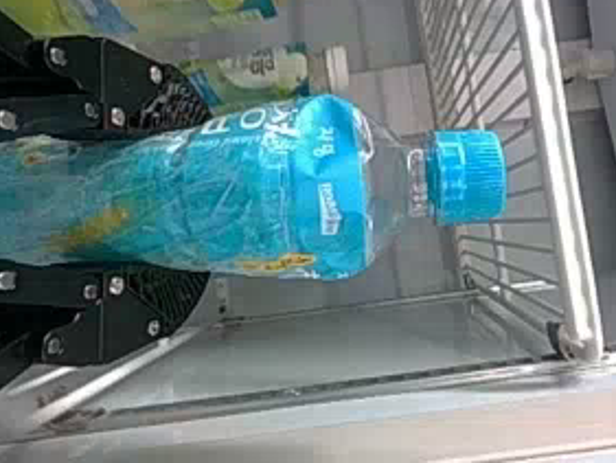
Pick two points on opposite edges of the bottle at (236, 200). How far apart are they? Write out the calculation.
Actual size ≈ 4.8 cm
Edges: (236, 115), (236, 273)
Size in pixels = 273 - 115 = 158 px
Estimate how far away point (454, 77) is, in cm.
43.8
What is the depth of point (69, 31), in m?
0.257
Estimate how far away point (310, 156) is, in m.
0.134
